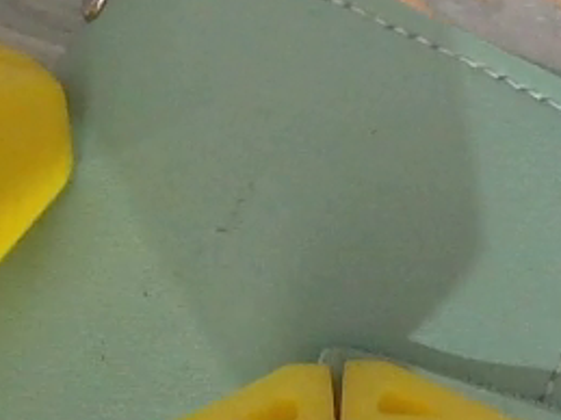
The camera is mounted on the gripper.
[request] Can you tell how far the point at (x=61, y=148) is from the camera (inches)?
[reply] approx. 4.5 inches
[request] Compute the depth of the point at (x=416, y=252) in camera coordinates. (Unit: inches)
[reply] approx. 4.2 inches
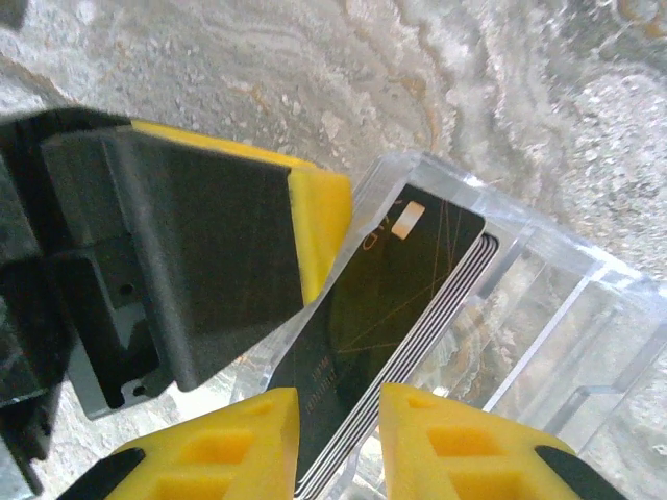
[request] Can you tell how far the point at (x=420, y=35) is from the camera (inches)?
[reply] approx. 5.9 inches
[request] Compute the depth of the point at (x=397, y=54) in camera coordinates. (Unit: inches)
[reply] approx. 6.0 inches
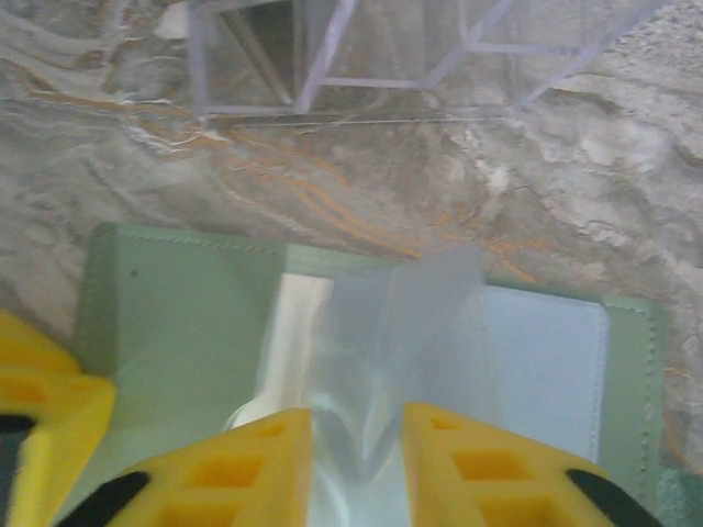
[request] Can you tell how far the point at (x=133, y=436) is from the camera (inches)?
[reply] approx. 4.7 inches
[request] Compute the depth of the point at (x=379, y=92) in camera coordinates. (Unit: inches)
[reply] approx. 5.0 inches
